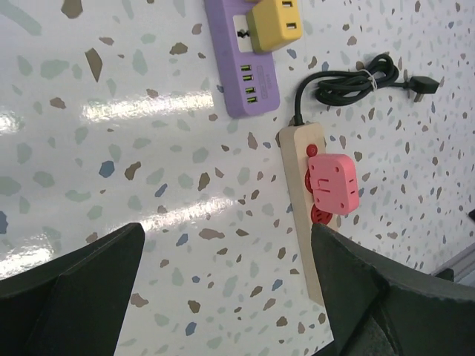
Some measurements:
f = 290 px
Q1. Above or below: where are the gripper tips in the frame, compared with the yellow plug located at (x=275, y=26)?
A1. In the frame, the gripper tips are below the yellow plug located at (x=275, y=26).

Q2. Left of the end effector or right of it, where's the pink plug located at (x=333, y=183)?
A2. Right, that's it.

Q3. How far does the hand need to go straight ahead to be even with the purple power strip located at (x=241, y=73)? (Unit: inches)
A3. The purple power strip located at (x=241, y=73): 7.3 in.

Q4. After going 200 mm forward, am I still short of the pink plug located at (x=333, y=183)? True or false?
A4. False

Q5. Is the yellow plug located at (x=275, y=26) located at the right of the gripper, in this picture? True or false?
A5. True

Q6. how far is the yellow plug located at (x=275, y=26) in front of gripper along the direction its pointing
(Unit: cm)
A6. Close to 18.7 cm.

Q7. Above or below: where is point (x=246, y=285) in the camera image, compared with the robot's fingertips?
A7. Point (x=246, y=285) appears below the robot's fingertips in the camera image.

